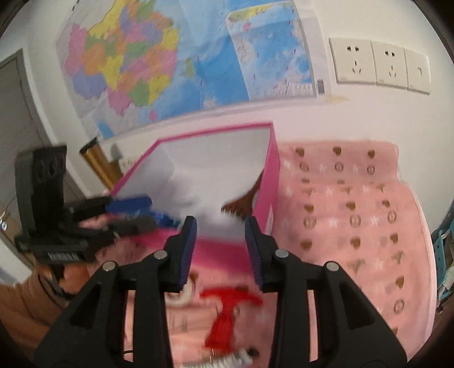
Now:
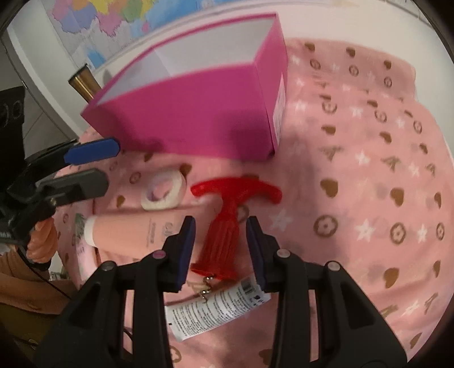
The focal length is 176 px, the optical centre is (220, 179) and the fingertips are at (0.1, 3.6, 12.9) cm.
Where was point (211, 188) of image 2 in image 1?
[214, 294]
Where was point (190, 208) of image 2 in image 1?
[198, 307]
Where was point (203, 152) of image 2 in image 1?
[207, 265]
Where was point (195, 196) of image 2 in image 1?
[202, 298]
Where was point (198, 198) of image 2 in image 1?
[205, 299]
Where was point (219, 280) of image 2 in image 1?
[220, 351]
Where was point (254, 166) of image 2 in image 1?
[245, 278]
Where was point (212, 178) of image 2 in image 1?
[215, 286]
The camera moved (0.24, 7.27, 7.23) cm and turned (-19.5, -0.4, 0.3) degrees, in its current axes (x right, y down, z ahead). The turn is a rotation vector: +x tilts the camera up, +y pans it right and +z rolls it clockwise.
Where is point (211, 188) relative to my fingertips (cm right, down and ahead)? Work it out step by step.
Match in image 1: (214, 294)
Lens distortion: too large to triangulate
Depth by eye ≈ 16.7 cm
Right of the camera = (x − centre x) × depth / focal length = (211 − 220) × 16.7 / 176 = -0.9 cm
Down from the camera = (y − centre y) × depth / focal length = (188 − 179) × 16.7 / 176 = 0.9 cm
Offset = (right, down, depth) − fingertips = (-0.9, 0.9, 16.7) − (0.1, 3.6, 12.9) = (-1.0, -2.7, 3.8) cm
Between the fingers? no
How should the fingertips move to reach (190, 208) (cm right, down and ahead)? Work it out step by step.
Match in image 1: (198, 307)
Lens distortion: too large to triangulate
Depth by eye ≈ 16.7 cm
Right of the camera ≈ -3.0 cm
Down from the camera ≈ 2.9 cm
Offset = (right, down, depth) − fingertips = (-3.0, 2.9, 16.7) − (0.1, 3.6, 12.9) = (-3.1, -0.7, 3.8) cm
Between the fingers? no
